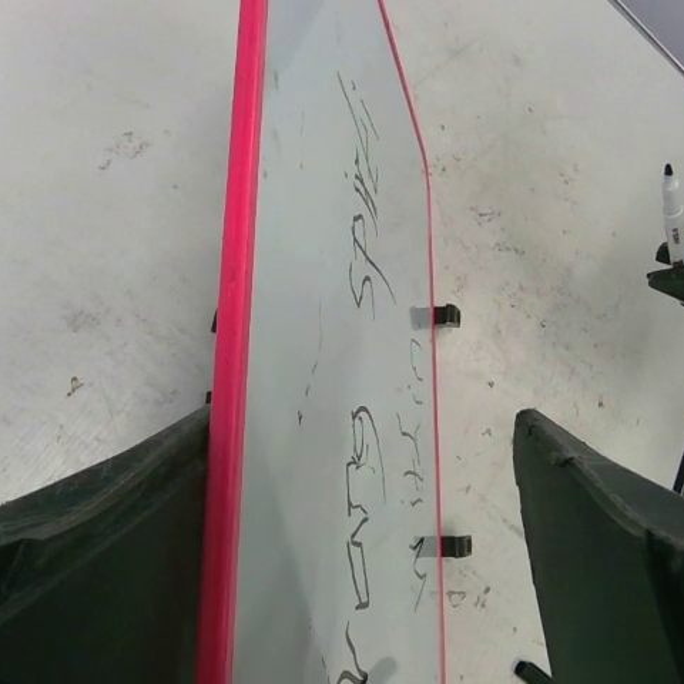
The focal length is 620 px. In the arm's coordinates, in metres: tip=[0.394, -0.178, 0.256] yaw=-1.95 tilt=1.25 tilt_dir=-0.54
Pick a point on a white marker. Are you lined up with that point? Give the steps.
White marker: at (671, 198)
Going straight down, the gripper lands at: (204, 496)
Gap right in the image ≈ 0.194 m
Gap up in the image ≈ 0.149 m
Image right, in the arm's axes = (cos(yaw), sin(yaw)) = (cos(-1.95), sin(-1.95)) = (-0.370, -0.929)
Image up, in the arm's axes = (-sin(yaw), cos(yaw)) = (0.929, -0.370)
Move = gap right × image right + gap up × image up = 0.194 × (-0.370, -0.929) + 0.149 × (0.929, -0.370) = (0.067, -0.235) m
Goal = tip + move = (0.394, -0.178) + (0.067, -0.235) = (0.461, -0.413) m
Length of the move = √(0.067² + (-0.235)²) = 0.244 m
Lined up (within 0.02 m)? 0.244 ≥ 0.02, so no
